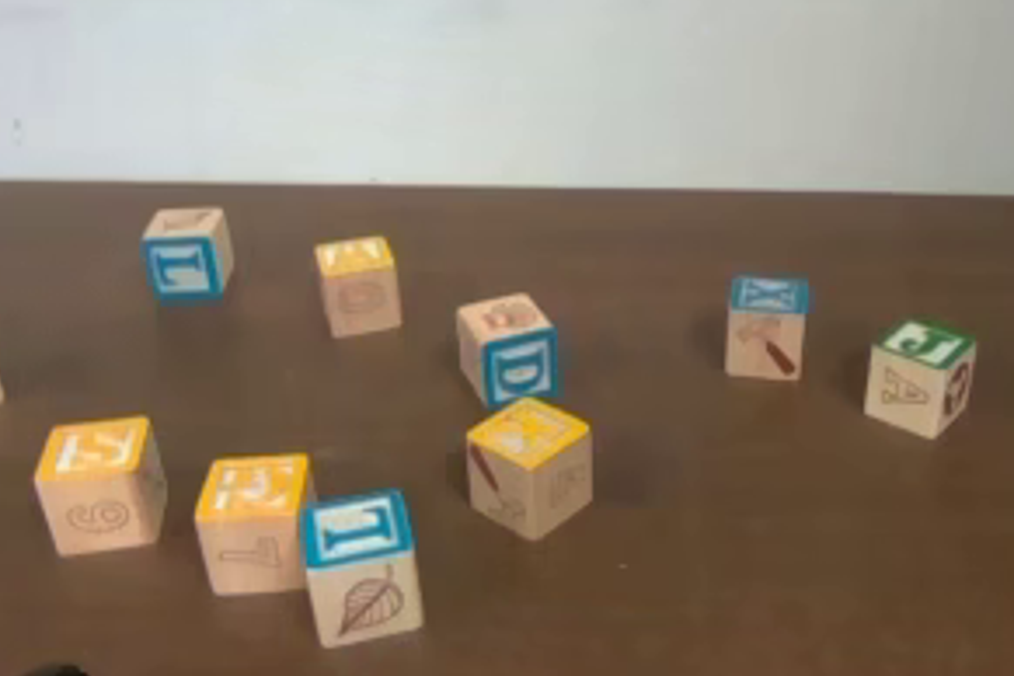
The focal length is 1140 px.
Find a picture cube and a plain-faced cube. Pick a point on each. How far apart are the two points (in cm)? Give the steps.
Picture cube: at (99, 479), depth ≈ 35.4 cm
Plain-faced cube: at (524, 444), depth ≈ 36.5 cm
Gap in the image plane ≈ 13.3 cm
Depth gap = 36.5 − 35.4 = 1.1 cm
Distance = √(gap in the image plane² + depth gap²) = √(13.3² + 1.1²) = 13.3 cm
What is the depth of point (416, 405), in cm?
44.2
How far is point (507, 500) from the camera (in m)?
0.372
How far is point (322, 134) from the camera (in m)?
0.616
